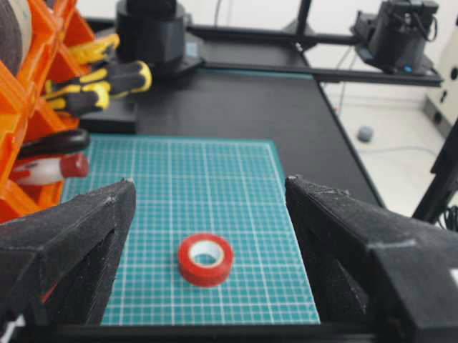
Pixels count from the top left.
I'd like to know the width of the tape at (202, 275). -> 2.3 in.
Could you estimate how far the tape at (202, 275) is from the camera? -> 18.4 in.
